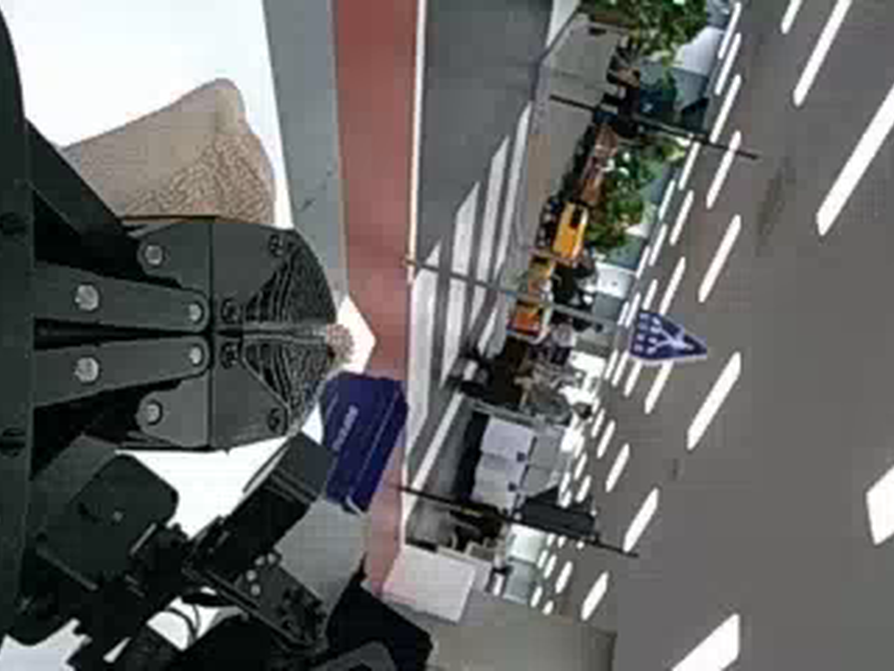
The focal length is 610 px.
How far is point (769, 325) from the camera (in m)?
4.966
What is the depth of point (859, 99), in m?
4.439
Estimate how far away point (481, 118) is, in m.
4.755
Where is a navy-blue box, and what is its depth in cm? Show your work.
Pixel: (364, 448)
Opposite edges: (363, 373), (363, 510)
Size in pixels = 510 − 373 = 137 px
Real size ≈ 57.6 cm
Distance = focal length × real size / size in pixels = 610 × 57.6 / 137 = 256.5 cm
